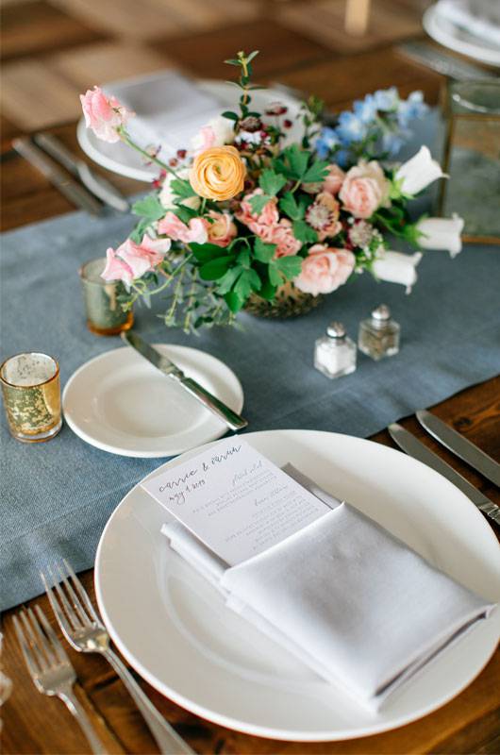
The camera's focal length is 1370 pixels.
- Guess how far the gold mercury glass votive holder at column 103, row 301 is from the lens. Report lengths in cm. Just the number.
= 137
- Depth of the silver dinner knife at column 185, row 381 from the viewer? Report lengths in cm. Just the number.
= 130
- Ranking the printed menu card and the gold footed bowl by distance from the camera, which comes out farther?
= gold footed bowl
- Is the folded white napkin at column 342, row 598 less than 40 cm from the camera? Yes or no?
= no
